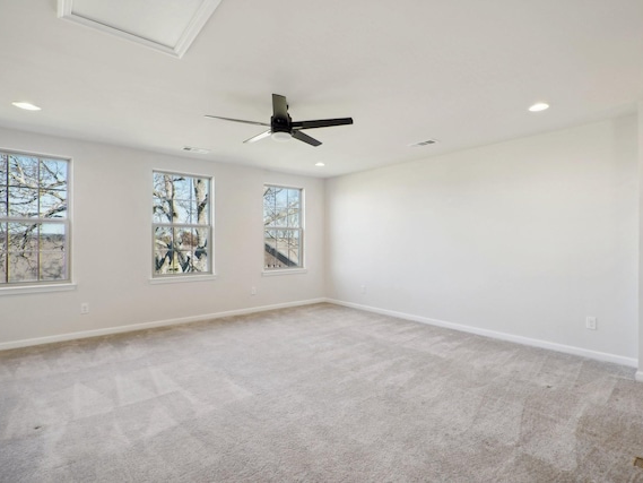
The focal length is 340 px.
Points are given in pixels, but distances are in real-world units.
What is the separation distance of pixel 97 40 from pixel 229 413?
8.58ft

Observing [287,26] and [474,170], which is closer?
[287,26]

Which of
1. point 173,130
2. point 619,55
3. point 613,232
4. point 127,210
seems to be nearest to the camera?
point 619,55

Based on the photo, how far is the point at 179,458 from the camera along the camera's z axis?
198cm

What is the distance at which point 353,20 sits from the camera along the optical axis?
76.4 inches

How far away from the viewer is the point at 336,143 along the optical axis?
14.1 feet

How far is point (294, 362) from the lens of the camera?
3487 millimetres

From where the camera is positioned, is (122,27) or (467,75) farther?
(467,75)

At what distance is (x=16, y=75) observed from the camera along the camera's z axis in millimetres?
2692

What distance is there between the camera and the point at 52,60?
247cm

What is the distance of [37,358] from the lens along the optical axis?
12.1 feet

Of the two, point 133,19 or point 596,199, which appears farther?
point 596,199

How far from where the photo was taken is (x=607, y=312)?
3.40 metres

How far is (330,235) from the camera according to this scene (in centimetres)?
674

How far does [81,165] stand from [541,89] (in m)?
5.11

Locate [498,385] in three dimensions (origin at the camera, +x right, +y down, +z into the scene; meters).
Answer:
(1.52, 1.23, 2.87)

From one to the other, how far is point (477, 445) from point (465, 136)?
10.7 ft

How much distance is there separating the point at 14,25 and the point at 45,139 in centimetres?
259

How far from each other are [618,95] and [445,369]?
283 cm

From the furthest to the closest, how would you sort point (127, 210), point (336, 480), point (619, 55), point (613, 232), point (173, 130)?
point (127, 210), point (173, 130), point (613, 232), point (619, 55), point (336, 480)

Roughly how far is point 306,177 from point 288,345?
139 inches

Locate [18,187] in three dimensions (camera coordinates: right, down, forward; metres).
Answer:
(-3.56, -0.64, 4.16)

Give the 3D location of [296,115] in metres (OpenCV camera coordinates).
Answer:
(-0.24, -1.24, 3.41)
